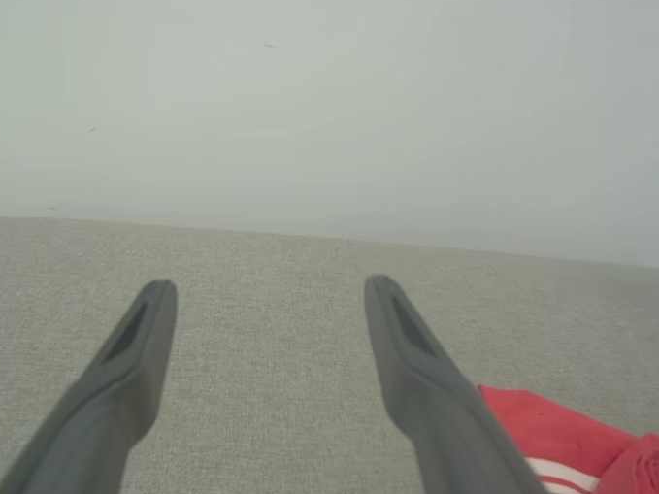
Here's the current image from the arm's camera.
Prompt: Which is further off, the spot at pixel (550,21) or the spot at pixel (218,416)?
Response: The farther one is the spot at pixel (550,21).

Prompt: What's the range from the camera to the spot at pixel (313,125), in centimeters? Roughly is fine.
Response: Looks like 59 centimeters.

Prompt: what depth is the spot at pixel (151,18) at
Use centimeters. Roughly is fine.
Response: 52 centimeters.

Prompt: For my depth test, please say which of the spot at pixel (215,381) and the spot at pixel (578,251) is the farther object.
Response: The spot at pixel (578,251) is the farther one.

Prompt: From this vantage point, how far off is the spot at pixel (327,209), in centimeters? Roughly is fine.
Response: Roughly 65 centimeters.

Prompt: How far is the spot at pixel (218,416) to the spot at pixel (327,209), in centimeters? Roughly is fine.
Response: Straight line: 42 centimeters.

